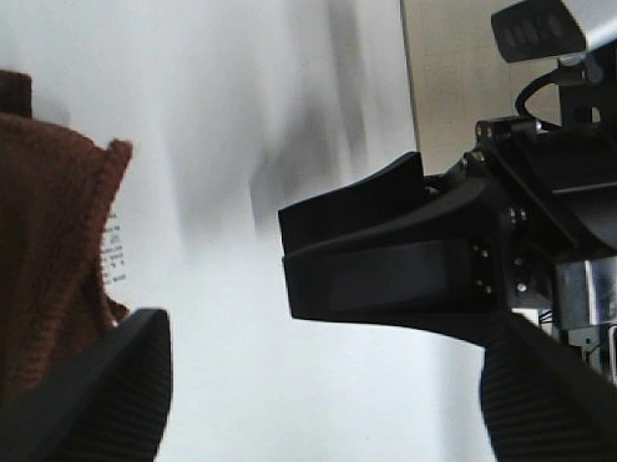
In camera coordinates, the surface at (475,399) has a depth of 51.8 centimetres.
The camera is separated from the surface at (60,120) by 21.5 centimetres.
The surface at (492,188) has a depth from the camera of 20.9 centimetres.
In this image, the depth of the surface at (524,278) is roughly 20.2 centimetres.
The surface at (329,456) lies at roughly 35.4 centimetres from the camera.
From the viewpoint of this photo, the surface at (132,430) is 10.2 centimetres away.
The camera's distance to the surface at (188,248) comes out to 26.3 centimetres.
The distance separating the surface at (329,456) and the surface at (492,188) is roughly 20.8 centimetres.
